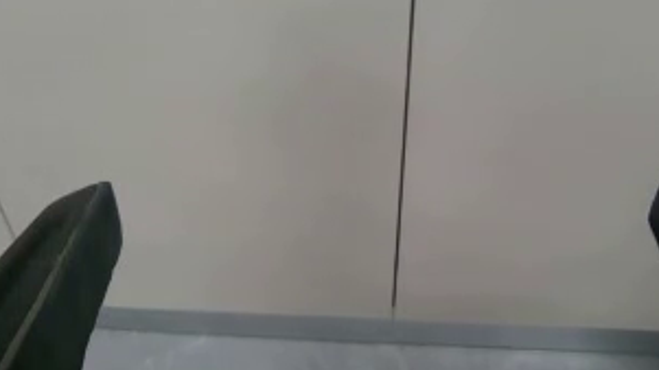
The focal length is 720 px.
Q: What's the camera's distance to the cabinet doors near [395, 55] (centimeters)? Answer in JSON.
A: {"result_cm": 57.8}
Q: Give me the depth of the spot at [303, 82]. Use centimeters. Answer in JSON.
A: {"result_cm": 59.9}
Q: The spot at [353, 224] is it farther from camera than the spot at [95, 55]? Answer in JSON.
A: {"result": true}
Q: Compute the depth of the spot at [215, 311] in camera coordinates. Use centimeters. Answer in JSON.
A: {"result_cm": 79.1}
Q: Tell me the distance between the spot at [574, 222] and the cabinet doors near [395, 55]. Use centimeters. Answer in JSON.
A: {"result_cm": 25.0}
